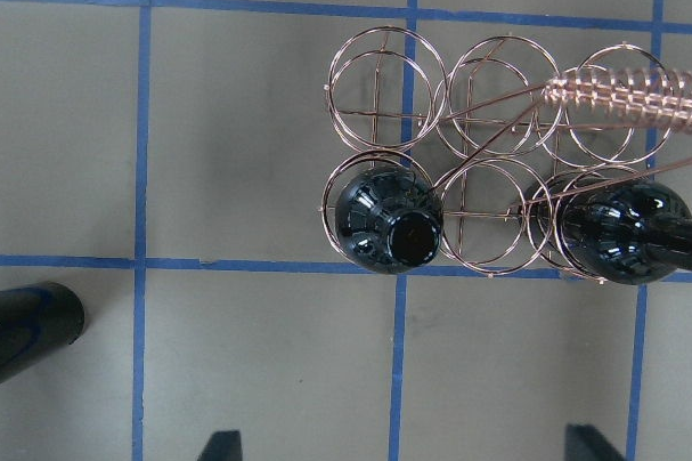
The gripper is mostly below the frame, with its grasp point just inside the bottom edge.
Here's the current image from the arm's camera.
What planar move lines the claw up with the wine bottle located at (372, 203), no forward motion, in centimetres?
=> 0.5 cm to the left, 6.8 cm up.
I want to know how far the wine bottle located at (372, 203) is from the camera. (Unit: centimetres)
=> ~32.1 cm.
